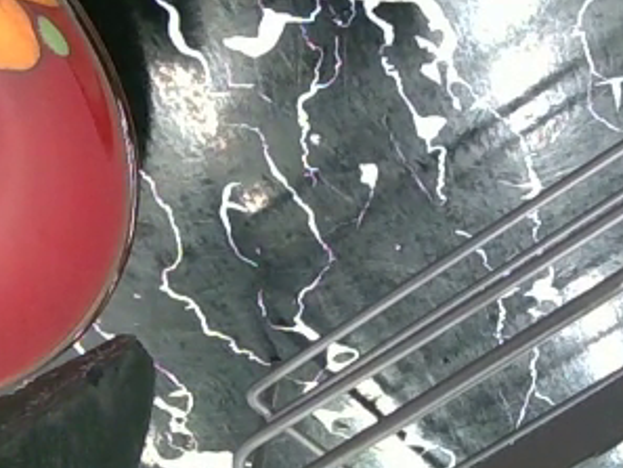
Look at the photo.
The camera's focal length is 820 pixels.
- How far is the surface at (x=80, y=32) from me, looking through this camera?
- 0.18 m or so.
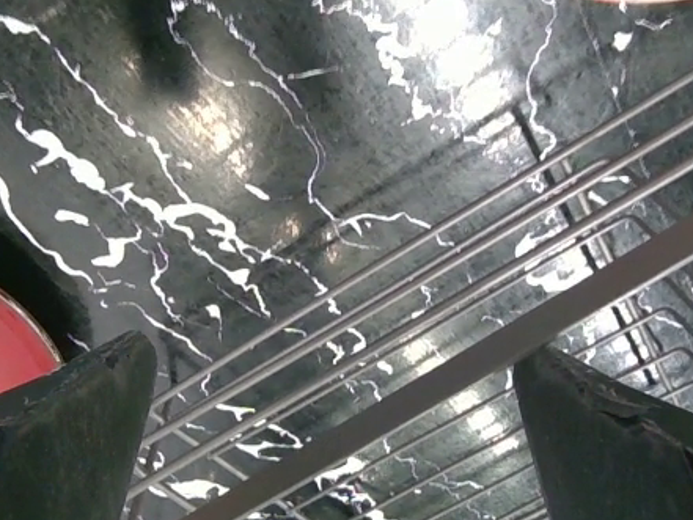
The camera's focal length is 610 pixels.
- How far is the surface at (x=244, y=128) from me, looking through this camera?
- 0.22 m or so.
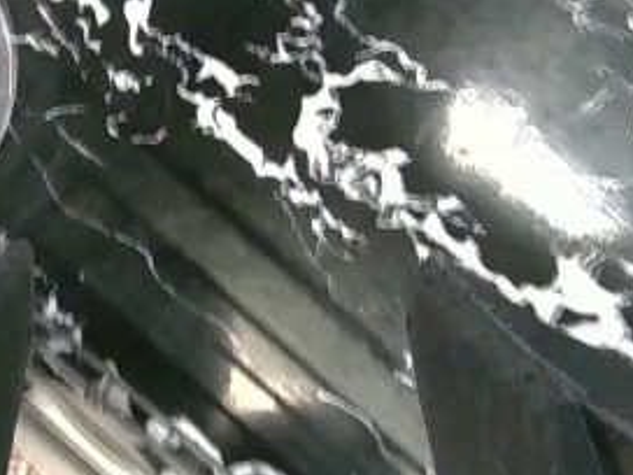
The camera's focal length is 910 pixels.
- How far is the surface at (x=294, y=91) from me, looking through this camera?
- 0.34 m or so.
